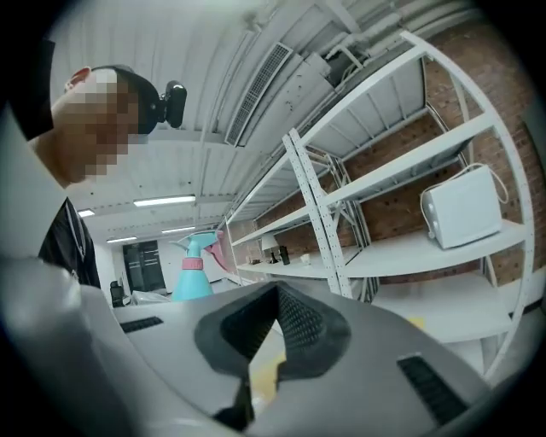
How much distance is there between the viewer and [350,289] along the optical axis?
64.4 centimetres

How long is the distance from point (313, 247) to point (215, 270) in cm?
613.2

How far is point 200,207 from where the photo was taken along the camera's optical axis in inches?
157.69

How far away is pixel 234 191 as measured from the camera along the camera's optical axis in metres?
3.632

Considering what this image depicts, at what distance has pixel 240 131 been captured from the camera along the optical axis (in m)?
1.336

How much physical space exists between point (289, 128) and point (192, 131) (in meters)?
1.302

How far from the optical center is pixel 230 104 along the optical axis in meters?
1.220

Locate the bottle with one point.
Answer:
(193, 276)

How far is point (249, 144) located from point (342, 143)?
47.48 inches

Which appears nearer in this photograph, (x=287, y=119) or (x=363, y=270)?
(x=363, y=270)

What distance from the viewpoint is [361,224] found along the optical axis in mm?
1059

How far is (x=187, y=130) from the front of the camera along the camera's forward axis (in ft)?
4.344

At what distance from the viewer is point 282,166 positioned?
970 millimetres

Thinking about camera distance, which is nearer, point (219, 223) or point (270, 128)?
point (270, 128)

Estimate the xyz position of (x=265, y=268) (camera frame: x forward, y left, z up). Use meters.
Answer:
(1.456, 0.121, -0.569)

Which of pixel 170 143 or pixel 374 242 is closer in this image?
pixel 374 242

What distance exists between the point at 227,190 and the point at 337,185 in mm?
3010

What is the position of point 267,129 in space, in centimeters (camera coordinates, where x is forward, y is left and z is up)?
(139.5, 10.7, 111.9)
